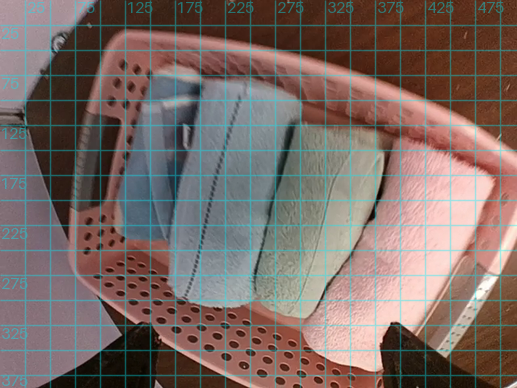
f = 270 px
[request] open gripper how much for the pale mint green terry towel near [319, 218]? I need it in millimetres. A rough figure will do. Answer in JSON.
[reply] {"result_mm": 59}
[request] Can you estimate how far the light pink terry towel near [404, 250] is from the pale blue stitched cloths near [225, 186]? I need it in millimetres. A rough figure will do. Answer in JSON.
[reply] {"result_mm": 110}
